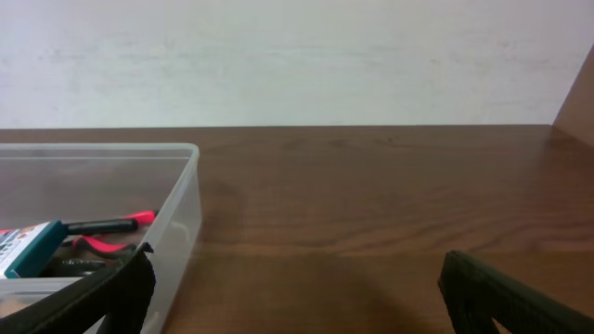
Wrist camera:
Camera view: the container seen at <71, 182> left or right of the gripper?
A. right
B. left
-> B. left
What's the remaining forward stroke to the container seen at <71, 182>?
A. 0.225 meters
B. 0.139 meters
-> A. 0.225 meters
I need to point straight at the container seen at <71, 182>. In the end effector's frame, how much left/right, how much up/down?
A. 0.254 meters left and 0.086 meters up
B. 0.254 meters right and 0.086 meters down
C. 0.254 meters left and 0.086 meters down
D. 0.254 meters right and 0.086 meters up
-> C. 0.254 meters left and 0.086 meters down
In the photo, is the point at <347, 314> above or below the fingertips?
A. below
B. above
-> A. below
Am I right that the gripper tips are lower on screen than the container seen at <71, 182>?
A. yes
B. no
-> A. yes
